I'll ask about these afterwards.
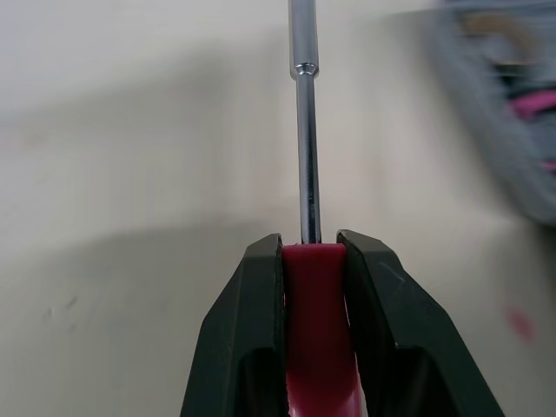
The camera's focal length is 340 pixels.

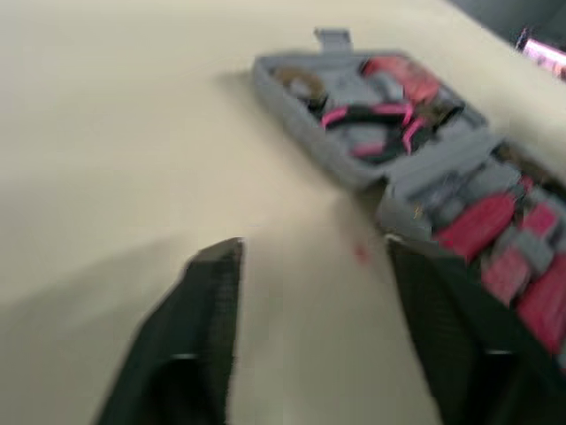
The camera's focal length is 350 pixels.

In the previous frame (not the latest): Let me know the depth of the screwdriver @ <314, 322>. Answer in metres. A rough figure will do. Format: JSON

{"estimate_m": 0.08}

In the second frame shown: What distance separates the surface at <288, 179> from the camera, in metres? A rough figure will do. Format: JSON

{"estimate_m": 0.19}

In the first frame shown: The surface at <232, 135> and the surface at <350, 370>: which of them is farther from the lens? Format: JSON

{"estimate": "surface at <232, 135>"}

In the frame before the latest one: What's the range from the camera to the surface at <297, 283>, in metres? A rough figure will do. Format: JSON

{"estimate_m": 0.09}

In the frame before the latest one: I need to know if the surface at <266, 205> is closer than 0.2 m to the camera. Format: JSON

{"estimate": true}

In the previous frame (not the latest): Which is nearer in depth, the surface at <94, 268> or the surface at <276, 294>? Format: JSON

{"estimate": "surface at <276, 294>"}

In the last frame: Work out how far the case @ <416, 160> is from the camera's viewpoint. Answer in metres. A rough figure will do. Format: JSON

{"estimate_m": 0.22}

